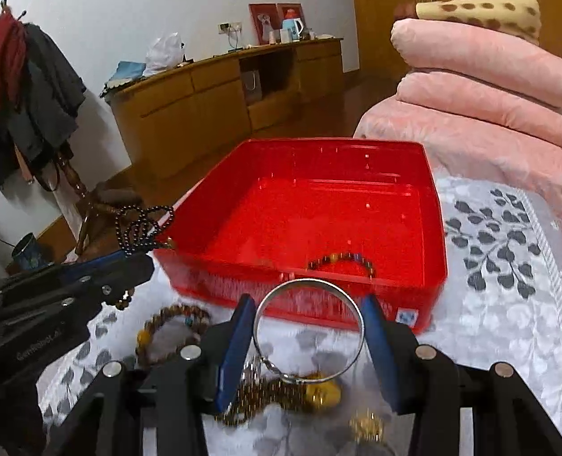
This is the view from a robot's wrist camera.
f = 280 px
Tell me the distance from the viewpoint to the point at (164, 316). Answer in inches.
9.5 inches
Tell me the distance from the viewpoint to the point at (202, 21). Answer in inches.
64.8 inches
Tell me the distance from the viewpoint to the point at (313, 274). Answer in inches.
6.8 inches
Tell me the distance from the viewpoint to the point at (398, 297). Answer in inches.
6.3 inches
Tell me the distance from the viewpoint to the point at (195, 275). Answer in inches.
8.8 inches
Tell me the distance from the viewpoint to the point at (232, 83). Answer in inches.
63.5 inches
